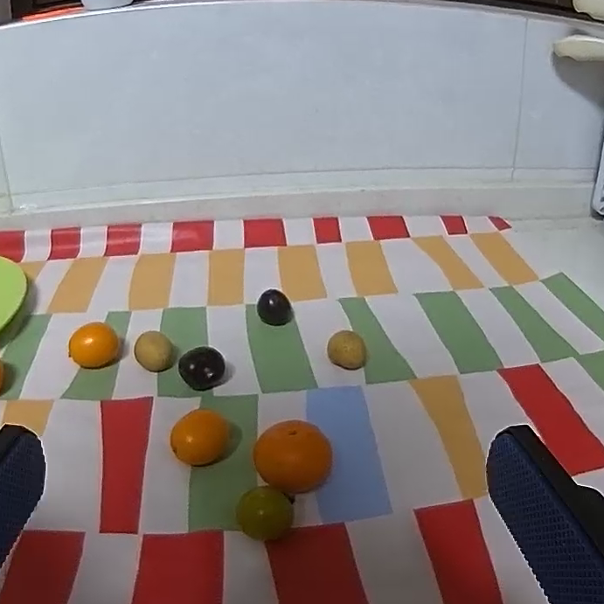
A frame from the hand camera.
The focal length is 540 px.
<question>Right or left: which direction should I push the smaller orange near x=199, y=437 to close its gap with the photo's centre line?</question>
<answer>right</answer>
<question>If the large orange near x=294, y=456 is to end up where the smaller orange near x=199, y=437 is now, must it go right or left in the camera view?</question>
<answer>left</answer>
